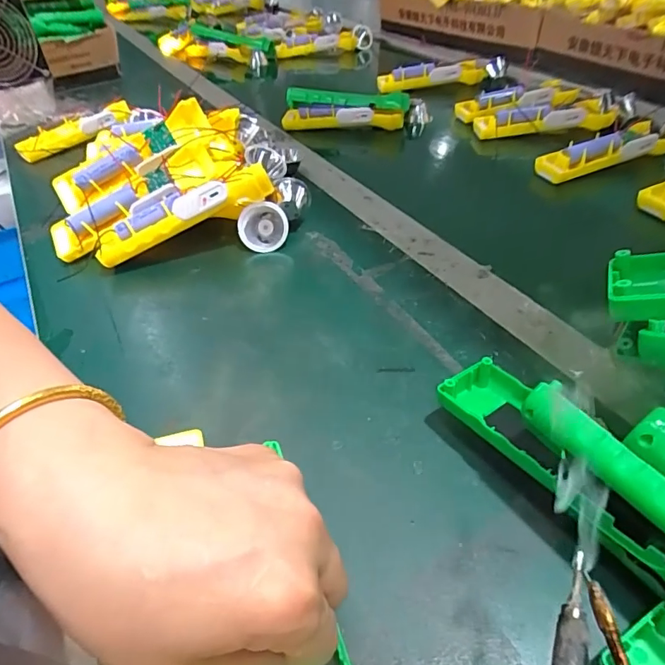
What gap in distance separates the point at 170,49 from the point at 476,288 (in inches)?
37.89

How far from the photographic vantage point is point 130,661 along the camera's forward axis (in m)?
0.137

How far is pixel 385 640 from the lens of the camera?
8.26 inches

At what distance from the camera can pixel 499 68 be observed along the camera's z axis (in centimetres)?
74.8

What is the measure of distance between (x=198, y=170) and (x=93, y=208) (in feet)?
0.326

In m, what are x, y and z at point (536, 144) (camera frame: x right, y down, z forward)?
(0.263, -0.243, 0.608)

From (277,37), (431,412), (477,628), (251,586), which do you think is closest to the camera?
(251,586)

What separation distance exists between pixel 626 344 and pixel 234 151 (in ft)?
1.342

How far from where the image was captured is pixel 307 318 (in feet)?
1.267

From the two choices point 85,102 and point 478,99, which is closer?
point 478,99

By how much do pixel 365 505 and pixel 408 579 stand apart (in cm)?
4.3

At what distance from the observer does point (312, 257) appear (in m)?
0.432

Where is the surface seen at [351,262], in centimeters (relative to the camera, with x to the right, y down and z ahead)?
(1.6, -6.1, 41.2)

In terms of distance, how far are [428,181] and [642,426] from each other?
51.8 centimetres

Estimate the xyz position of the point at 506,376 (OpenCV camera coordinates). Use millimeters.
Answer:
(104, 26, 283)

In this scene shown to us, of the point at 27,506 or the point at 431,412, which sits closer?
the point at 27,506

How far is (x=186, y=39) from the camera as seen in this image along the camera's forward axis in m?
0.973

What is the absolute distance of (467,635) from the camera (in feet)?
0.682

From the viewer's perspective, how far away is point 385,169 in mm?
666

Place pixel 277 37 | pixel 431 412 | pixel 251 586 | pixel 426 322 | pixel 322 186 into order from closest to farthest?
pixel 251 586
pixel 431 412
pixel 426 322
pixel 322 186
pixel 277 37

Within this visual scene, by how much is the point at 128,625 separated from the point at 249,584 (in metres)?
0.035

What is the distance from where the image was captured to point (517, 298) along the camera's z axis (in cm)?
36.6

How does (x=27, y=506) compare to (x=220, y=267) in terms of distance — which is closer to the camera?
(x=27, y=506)
